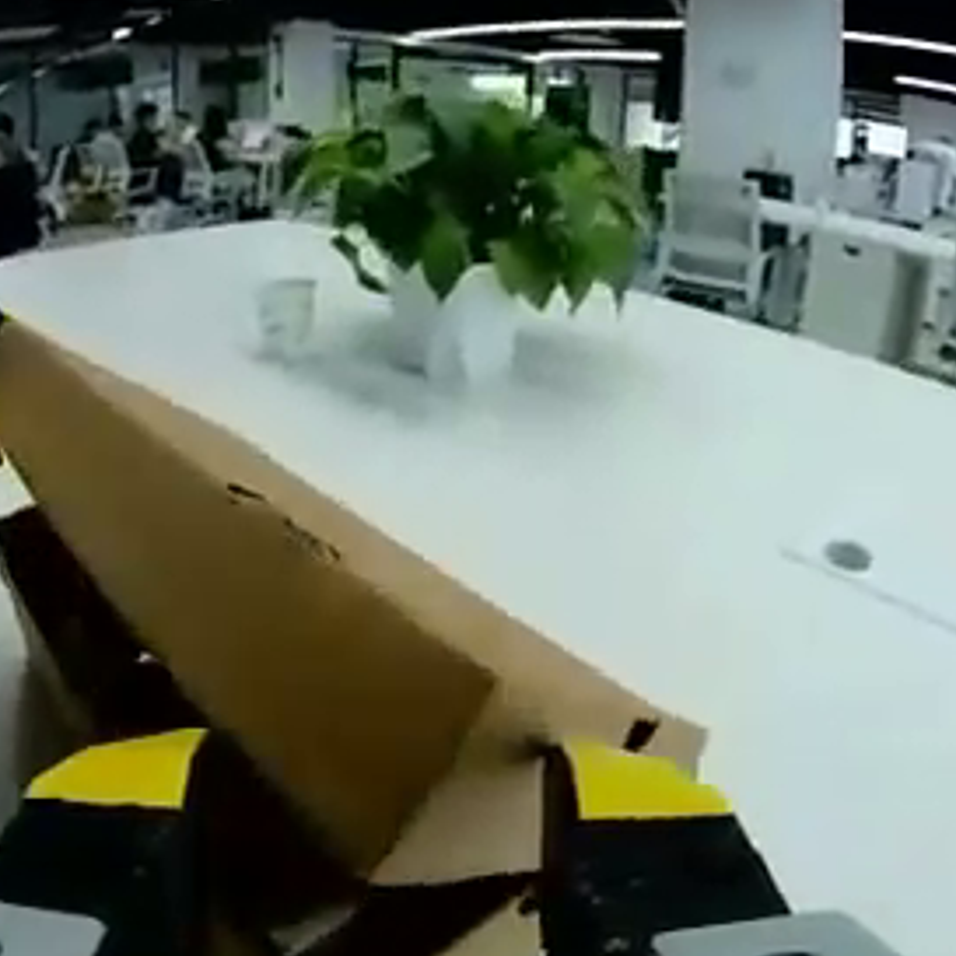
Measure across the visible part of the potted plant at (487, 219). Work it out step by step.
Actual size: about 23.7 cm
Opposite edges: (415, 97), (540, 308)
Size in the image = sqrt((540 - 415)^2 + (308 - 97)^2) = 245 px
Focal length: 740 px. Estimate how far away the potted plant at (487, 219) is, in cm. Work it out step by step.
Distance from the camera = focal length * actual size / size in the image = 740 * 23.7 / 245 = 71.6 cm
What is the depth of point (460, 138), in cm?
63.9
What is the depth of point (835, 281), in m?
2.600
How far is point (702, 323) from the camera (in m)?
1.039
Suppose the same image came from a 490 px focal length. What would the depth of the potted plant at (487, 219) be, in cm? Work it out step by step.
Distance from the camera = focal length * actual size / size in the image = 490 * 23.7 / 245 = 47.4 cm
